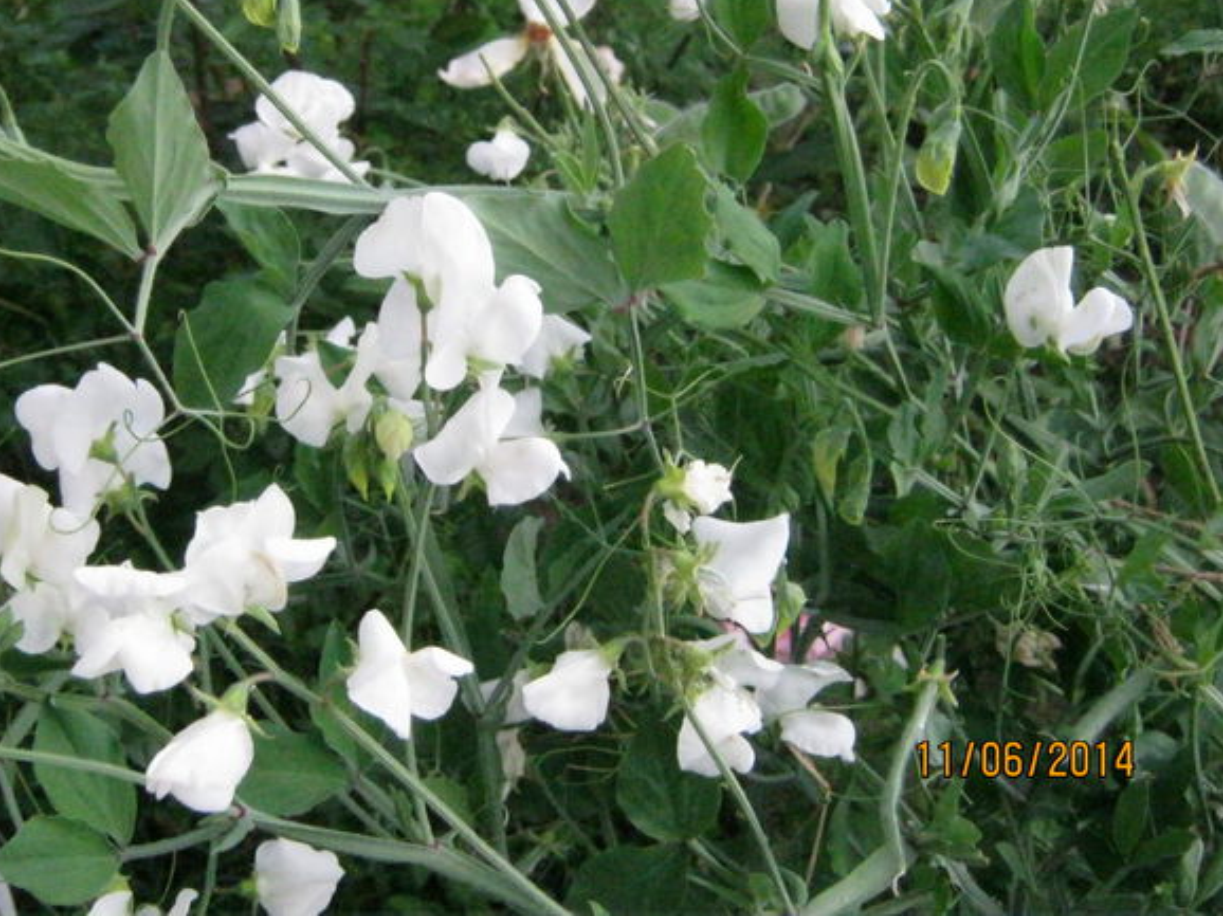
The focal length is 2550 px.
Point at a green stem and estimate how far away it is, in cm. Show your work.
Position in the image: (1169, 331)
Endpoints: (1114, 149), (1215, 504)
Span in the image = sqrt((1215 - 1114)^2 + (504 - 149)^2) = 369 px
Real span: about 10.4 cm
Distance from the camera = focal length * real span / span in the image = 2550 * 10.4 / 369 = 71.9 cm
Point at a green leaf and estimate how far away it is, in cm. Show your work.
Position in the image: (161, 153)
Endpoints: (149, 56), (174, 240)
Span in the image = sqrt((174 - 149)^2 + (240 - 56)^2) = 186 px
Real span: about 4.3 cm
Distance from the camera = focal length * real span / span in the image = 2550 * 4.3 / 186 = 59.0 cm
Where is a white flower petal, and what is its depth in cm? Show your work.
Position in the image: (741, 568)
Endpoints: (741, 523), (741, 625)
Span in the image = 625 - 523 = 102 px
Real span: about 2.5 cm
Distance from the camera = focal length * real span / span in the image = 2550 * 2.5 / 102 = 62.5 cm
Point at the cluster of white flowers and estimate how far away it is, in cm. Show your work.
Position in the image: (439, 356)
Endpoints: (377, 221), (504, 502)
Span in the image = sqrt((504 - 377)^2 + (502 - 221)^2) = 308 px
Real span: about 7.3 cm
Distance from the camera = focal length * real span / span in the image = 2550 * 7.3 / 308 = 60.4 cm
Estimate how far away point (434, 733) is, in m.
0.726
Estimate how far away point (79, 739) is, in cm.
64.5
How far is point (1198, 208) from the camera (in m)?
0.768
